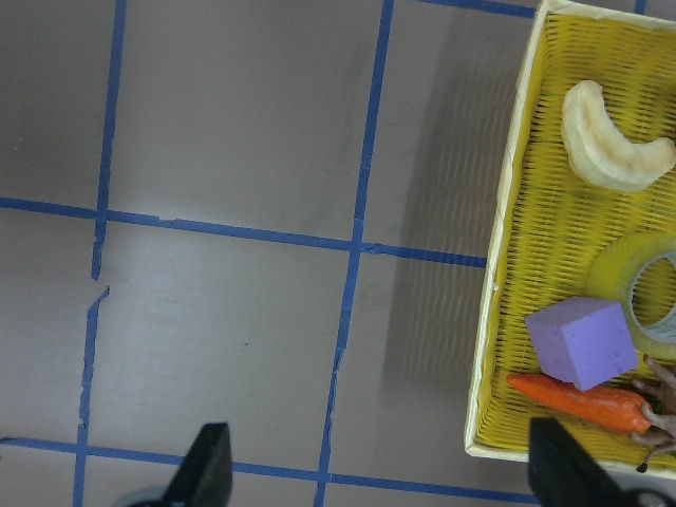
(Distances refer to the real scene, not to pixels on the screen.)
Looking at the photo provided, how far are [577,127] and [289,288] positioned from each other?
0.295 meters

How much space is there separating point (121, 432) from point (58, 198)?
0.779 ft

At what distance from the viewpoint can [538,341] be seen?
0.454 metres

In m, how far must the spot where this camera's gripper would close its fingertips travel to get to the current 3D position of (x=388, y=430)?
0.355

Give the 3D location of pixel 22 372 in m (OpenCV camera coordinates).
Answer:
(-0.311, 0.115, 0.480)

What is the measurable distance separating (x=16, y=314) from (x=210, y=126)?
0.263m

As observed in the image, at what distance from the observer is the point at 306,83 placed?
45.5cm

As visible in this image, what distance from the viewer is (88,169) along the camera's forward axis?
459mm

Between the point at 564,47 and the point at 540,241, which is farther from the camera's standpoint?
the point at 540,241

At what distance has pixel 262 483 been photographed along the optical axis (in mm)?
497

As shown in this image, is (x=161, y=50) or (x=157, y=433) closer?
(x=161, y=50)

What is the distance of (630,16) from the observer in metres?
0.397

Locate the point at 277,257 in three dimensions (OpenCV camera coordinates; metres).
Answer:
(-0.060, 0.002, 0.472)

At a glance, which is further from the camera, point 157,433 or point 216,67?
point 157,433

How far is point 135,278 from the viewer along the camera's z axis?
0.471m

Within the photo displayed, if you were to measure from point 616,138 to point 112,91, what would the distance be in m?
0.455

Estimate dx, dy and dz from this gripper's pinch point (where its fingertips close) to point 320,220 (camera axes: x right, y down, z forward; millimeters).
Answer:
(-30, -91, 309)

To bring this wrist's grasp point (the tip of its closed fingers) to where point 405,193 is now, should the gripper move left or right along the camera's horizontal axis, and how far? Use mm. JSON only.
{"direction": "right", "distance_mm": 50}

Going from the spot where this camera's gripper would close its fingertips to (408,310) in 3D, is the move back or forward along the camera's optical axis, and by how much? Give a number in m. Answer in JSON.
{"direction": "forward", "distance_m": 0.320}

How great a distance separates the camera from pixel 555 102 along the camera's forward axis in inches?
17.92

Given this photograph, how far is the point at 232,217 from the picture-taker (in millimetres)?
467

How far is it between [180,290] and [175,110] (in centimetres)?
17.0

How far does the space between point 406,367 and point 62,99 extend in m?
0.412

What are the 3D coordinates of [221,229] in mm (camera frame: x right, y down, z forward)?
(-113, -24, 468)

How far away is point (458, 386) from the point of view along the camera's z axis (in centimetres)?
49.0
